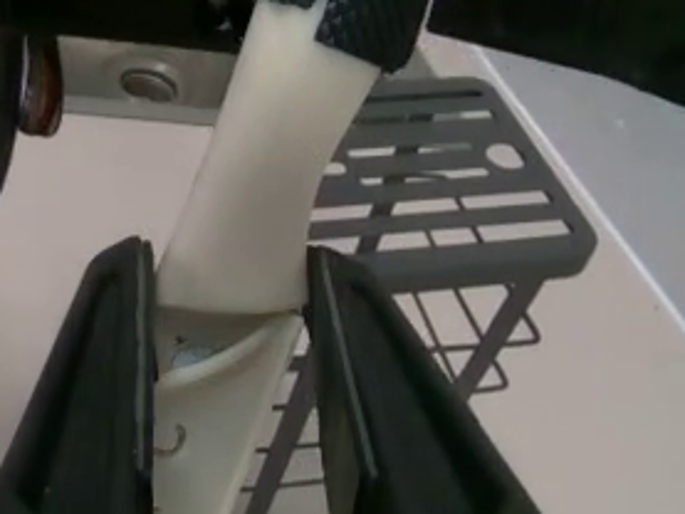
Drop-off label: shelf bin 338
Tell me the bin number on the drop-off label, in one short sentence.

The drop-off label says bin 338.

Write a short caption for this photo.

Gripper above a grey slatted stand

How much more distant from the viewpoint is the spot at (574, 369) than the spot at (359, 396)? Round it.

0.53 m

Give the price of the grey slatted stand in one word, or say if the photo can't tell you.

Unknown

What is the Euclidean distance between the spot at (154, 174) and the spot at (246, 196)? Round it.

0.55 m

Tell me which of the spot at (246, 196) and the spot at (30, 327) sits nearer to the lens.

The spot at (246, 196)

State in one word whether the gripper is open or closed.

Open

